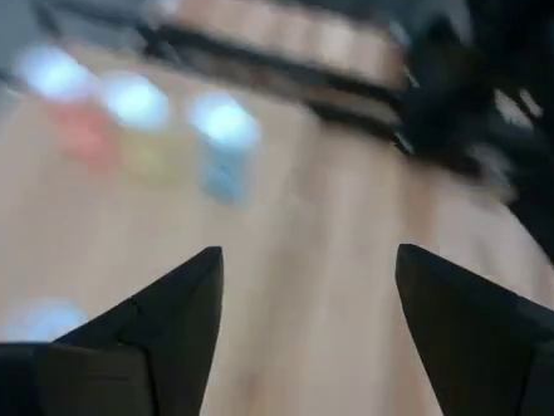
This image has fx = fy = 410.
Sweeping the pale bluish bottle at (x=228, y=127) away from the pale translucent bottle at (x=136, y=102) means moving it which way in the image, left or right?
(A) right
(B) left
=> A
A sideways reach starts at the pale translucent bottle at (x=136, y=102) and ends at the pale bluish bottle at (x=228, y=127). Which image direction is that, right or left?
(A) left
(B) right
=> B
